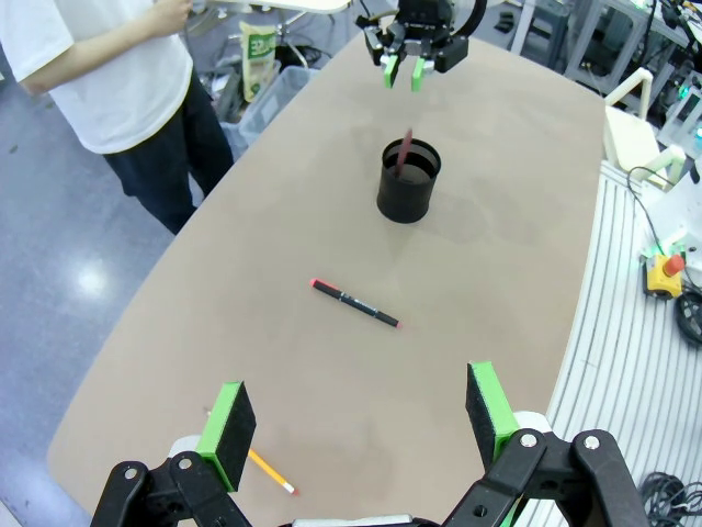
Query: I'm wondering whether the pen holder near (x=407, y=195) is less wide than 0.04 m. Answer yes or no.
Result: no
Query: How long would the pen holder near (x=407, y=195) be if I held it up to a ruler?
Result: Estimated 12.8 cm.
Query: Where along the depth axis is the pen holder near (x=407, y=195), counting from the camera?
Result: About 54.4 cm.
